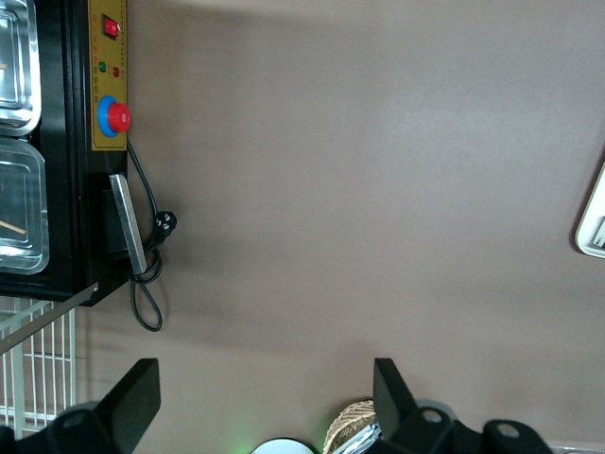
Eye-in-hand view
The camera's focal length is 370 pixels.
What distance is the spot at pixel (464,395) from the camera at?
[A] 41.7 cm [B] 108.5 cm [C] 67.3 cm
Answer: C
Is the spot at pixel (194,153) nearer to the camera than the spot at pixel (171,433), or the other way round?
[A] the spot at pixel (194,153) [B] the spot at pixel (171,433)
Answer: A
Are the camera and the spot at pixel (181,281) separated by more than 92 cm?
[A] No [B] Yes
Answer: A
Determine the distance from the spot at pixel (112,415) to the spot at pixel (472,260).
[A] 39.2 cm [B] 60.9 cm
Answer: B
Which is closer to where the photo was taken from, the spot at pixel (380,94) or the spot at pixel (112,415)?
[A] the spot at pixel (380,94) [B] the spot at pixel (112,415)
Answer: B
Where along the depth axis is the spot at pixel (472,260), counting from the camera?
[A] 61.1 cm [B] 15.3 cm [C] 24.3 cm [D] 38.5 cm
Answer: A
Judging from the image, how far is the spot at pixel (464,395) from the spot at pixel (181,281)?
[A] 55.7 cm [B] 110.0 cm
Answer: A
